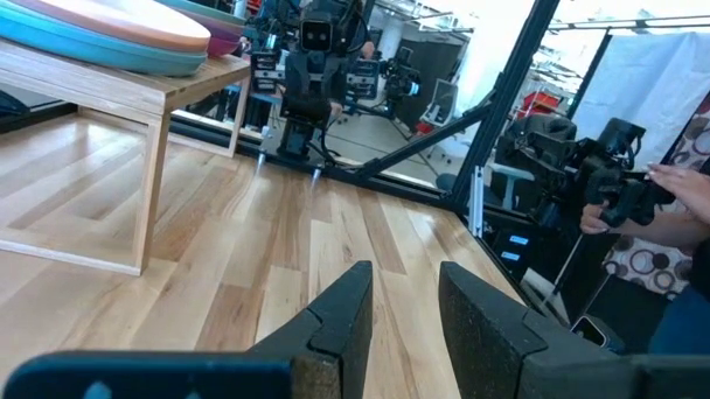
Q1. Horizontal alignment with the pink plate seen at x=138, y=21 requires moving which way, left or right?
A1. left

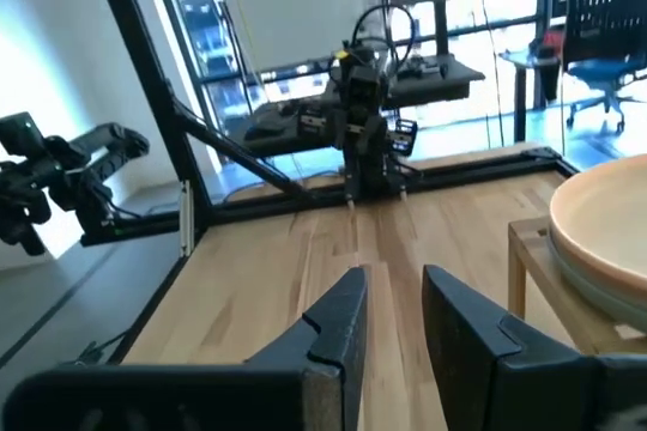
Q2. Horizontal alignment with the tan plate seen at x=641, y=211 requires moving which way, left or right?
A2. right

